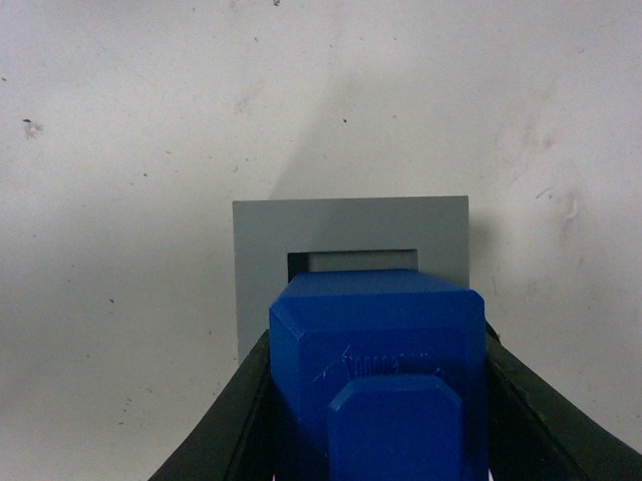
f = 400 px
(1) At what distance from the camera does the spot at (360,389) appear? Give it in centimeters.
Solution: 6.9
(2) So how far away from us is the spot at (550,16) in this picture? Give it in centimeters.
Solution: 22.6
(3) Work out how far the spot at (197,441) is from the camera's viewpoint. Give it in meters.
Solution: 0.064
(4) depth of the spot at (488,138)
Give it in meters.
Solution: 0.226
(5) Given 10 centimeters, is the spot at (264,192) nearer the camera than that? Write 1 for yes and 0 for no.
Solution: 0
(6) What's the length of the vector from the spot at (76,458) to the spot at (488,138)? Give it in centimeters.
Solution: 29.5
